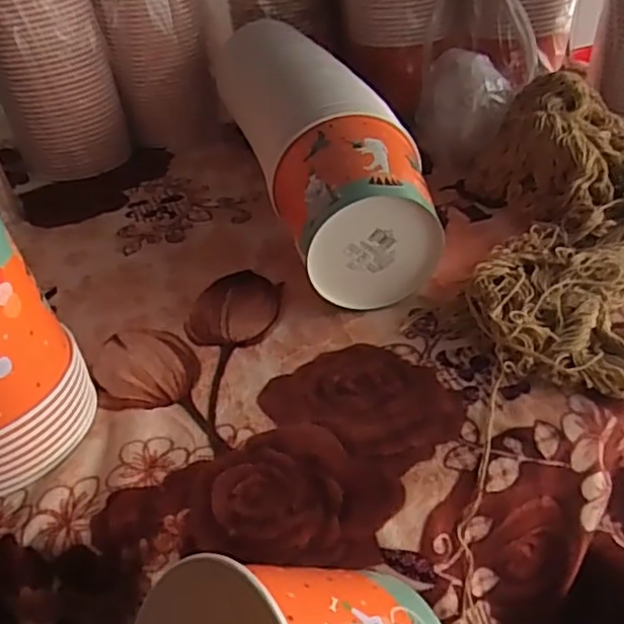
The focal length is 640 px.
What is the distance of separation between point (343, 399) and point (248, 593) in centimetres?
24.5

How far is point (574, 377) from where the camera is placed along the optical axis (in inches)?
20.64

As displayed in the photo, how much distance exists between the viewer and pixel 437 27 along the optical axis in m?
0.88

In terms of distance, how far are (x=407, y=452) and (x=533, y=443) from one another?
0.316ft

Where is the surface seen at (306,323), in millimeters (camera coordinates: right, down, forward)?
(-6, 12, 633)

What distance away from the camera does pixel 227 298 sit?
2.234 feet

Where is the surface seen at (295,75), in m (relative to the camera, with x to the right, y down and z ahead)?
(-0.021, -0.291, 0.785)

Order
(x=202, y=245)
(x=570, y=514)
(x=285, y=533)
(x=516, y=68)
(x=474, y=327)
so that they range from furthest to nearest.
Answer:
(x=516, y=68)
(x=202, y=245)
(x=474, y=327)
(x=570, y=514)
(x=285, y=533)

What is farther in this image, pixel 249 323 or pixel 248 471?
pixel 249 323

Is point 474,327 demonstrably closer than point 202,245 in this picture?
Yes

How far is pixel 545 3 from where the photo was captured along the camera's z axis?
868 millimetres

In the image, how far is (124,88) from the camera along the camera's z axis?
98.1cm

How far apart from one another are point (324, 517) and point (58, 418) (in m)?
0.23

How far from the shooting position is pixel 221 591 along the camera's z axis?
32.9 centimetres

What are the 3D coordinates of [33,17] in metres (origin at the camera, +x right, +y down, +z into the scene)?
(-0.362, -0.383, 0.832)

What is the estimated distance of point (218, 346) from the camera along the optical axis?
618 mm

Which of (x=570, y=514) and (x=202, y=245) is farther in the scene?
(x=202, y=245)

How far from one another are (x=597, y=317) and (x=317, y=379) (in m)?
0.26

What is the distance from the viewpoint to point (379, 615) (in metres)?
0.35

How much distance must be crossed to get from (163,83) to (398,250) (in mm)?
541

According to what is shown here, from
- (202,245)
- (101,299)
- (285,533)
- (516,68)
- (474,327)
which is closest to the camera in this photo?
(285,533)

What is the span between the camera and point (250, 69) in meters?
0.91

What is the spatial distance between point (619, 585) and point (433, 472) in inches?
6.91
